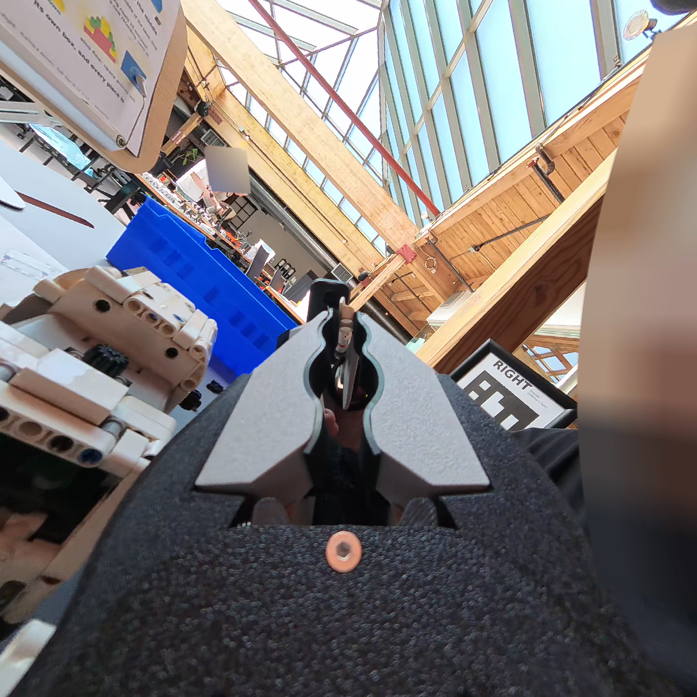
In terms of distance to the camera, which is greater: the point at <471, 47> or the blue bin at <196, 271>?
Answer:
the point at <471, 47>
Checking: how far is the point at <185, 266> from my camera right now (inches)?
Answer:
about 15.8in
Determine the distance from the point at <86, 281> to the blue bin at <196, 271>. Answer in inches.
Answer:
about 12.3in
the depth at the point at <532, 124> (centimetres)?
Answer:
about 351.1cm
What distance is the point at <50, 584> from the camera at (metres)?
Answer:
about 0.088m
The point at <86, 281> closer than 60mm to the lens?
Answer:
no
